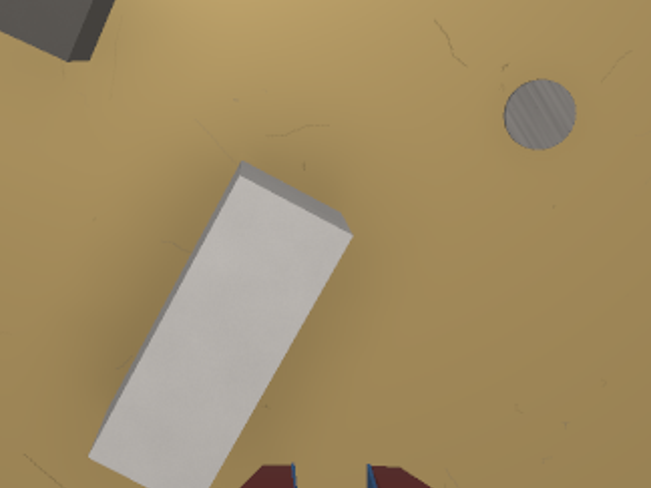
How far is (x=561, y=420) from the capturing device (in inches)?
13.23

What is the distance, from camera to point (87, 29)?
0.880ft

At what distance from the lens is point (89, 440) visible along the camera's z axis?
325mm

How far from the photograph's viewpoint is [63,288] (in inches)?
12.29

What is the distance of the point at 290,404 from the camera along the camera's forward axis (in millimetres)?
327
